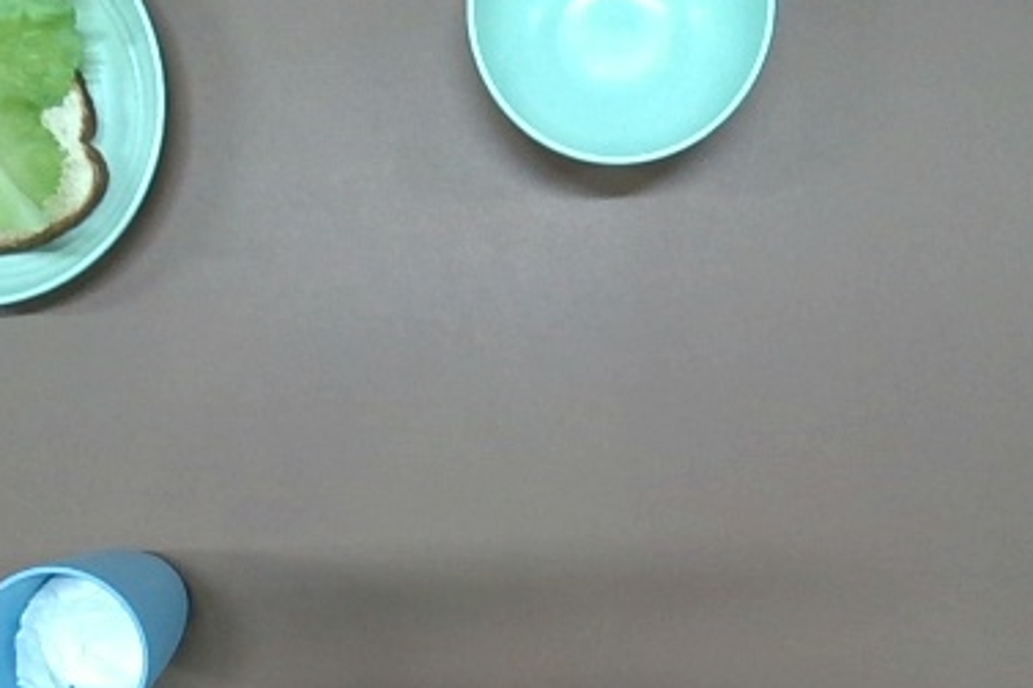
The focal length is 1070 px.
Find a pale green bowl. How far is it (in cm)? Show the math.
Location: (620, 4)
Endpoints: (467, 4), (774, 4)
Apparent size = 774 - 467 = 307 px
Physical size ≈ 13.7 cm
Distance from the camera = focal length × physical size / apparent size = 1070 × 13.7 / 307 = 47.7 cm
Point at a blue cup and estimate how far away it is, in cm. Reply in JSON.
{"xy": [143, 585], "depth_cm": 49.7}
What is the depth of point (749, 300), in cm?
53.6
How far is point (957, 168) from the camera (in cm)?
52.6
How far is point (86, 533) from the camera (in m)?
0.556
